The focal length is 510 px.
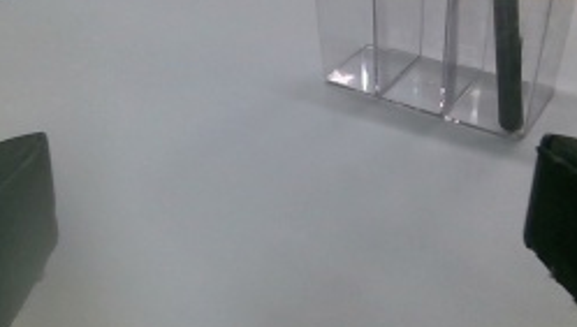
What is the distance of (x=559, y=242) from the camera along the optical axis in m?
0.086

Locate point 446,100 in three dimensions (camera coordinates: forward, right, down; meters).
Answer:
(0.282, 0.086, -0.035)

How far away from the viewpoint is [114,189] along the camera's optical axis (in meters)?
0.280

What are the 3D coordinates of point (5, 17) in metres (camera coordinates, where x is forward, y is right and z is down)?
(0.507, -0.305, -0.157)

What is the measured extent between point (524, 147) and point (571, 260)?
0.199 meters

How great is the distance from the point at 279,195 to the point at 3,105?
24.5cm

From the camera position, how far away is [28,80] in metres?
0.393

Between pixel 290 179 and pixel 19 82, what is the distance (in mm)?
262

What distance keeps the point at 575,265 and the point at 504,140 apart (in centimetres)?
20.3

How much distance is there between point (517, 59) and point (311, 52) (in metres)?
0.159

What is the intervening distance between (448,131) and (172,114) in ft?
0.561

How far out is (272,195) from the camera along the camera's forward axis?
0.262m

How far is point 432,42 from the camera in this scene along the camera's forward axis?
26.4 centimetres

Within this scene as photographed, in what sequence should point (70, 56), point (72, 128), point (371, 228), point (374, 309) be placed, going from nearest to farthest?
1. point (374, 309)
2. point (371, 228)
3. point (72, 128)
4. point (70, 56)

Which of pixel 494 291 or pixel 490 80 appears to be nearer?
pixel 494 291

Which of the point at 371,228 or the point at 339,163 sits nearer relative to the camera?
the point at 371,228

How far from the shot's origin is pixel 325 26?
1.000 feet

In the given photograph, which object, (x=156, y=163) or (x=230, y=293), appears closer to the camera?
(x=230, y=293)

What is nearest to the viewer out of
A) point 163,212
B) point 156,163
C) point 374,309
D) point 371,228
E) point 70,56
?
point 374,309

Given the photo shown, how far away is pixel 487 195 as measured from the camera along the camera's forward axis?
246mm

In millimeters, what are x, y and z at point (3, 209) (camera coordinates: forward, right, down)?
(71, -42, 7)

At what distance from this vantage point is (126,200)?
0.891ft

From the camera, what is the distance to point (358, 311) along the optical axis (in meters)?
0.208
